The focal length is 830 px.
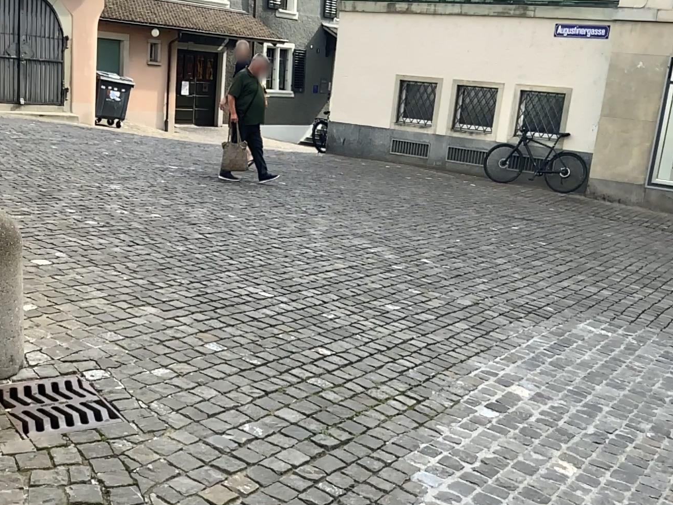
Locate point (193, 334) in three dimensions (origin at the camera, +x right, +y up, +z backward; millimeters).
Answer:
(-741, -429, -4247)

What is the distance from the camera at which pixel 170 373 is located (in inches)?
144

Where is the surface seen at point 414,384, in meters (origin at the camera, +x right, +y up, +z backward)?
(0.38, -0.66, -4.10)

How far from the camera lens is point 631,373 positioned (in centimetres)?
509

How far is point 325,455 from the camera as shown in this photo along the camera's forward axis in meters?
3.12

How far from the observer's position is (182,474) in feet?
9.02

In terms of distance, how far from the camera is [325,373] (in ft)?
13.2

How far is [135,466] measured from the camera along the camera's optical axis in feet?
9.00

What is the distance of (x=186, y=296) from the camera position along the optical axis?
4922 mm

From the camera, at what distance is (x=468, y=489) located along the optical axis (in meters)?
3.08

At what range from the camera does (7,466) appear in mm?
2597

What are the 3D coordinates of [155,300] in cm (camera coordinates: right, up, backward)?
(-105, -28, -472)
